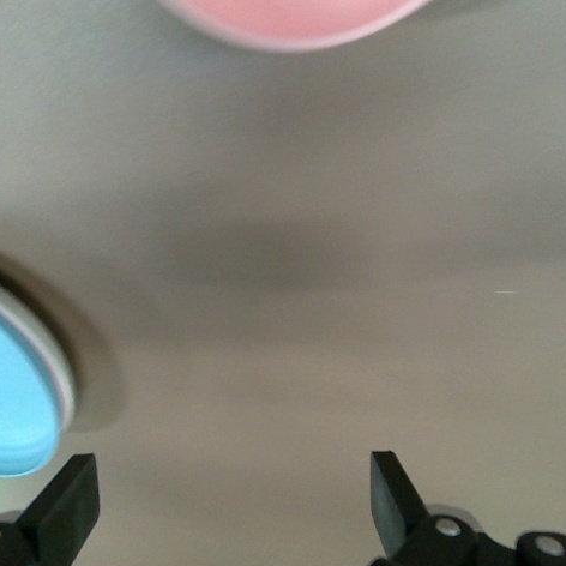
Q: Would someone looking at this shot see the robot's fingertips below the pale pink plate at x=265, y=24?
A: Yes.
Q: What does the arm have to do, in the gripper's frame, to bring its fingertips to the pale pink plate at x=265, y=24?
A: About 1.1 centimeters right, 15.7 centimeters up and 2.6 centimeters forward.
